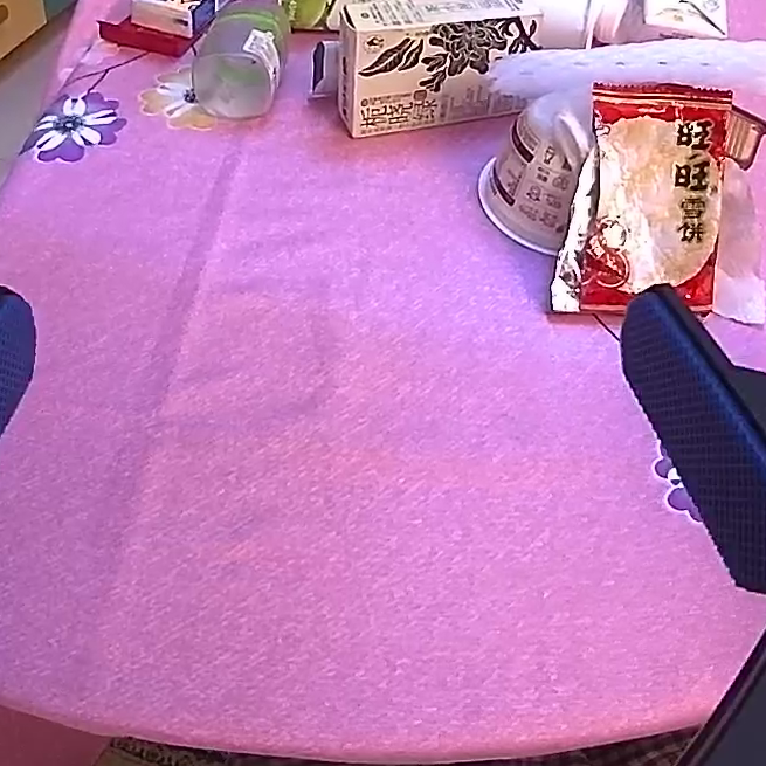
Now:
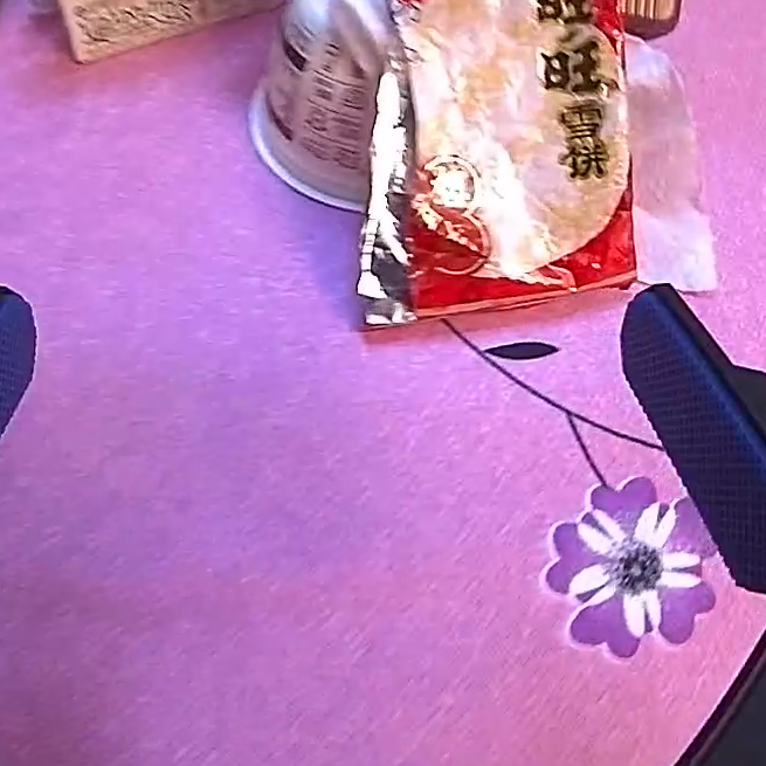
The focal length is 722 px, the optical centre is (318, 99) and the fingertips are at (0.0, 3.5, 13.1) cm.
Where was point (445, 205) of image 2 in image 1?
[608, 245]
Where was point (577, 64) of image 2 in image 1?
[695, 174]
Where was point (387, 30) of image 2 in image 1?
[590, 139]
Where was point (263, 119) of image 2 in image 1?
[489, 192]
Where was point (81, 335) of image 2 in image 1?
[376, 309]
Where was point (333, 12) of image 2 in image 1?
[555, 126]
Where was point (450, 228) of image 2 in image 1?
[608, 259]
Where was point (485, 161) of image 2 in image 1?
[634, 223]
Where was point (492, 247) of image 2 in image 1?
[630, 274]
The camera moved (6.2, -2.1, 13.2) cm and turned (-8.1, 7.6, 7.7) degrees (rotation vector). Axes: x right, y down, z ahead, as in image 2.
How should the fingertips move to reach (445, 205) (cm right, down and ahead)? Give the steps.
Match in image 1: (608, 245)
Lens distortion: too large to triangulate
Estimated depth ≈ 19.2 cm
Right of the camera = (x - centre x) × depth / focal length = (445 - 318) × 19.2 / 722 = 3.4 cm
Down from the camera = (y - centre y) × depth / focal length = (205 - 99) × 19.2 / 722 = 2.8 cm
Offset = (right, down, depth) - fingertips = (3.4, 2.8, 19.2) - (0.0, 3.5, 13.1) = (3.4, -0.7, 6.1) cm
Between the fingers? no
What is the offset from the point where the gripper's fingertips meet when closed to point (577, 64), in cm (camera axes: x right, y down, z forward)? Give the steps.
Match in image 1: (695, 174)
Lens distortion: too large to triangulate
Estimated depth ≈ 19.5 cm
Right of the camera ≈ 7.3 cm
Down from the camera ≈ -1.0 cm
Offset = (right, down, depth) - fingertips = (7.3, -1.0, 19.5) - (0.0, 3.5, 13.1) = (7.3, -4.5, 6.4) cm
Between the fingers? no
